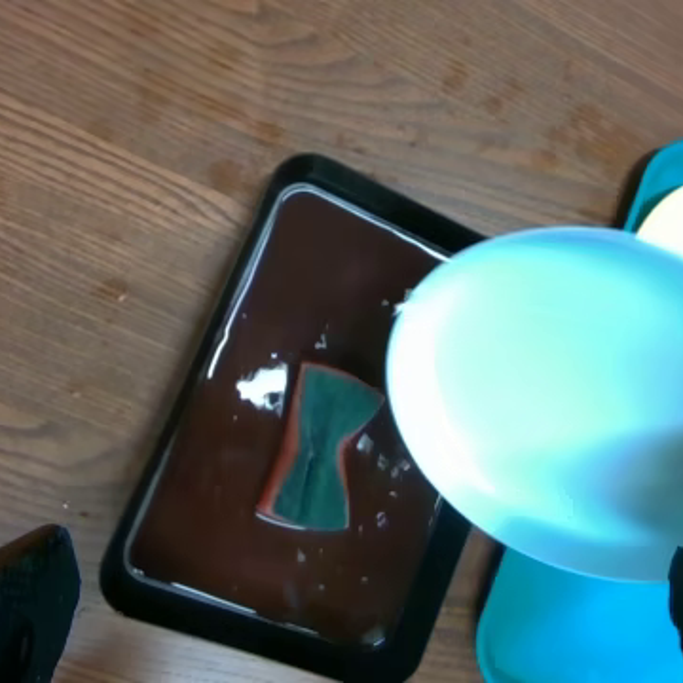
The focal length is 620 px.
my fingertips and the small black tray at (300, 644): how far apart, in inches? A rough figure will do.
Answer:
12 inches.
Could you tell me how far to the left or right the sponge is from the fingers, in inches? A rough figure will do.
Answer:
1 inch to the left.
find the forward offset of the sponge from the fingertips along the approach axis
(in inches) A rough figure will do.
Answer:
10 inches.
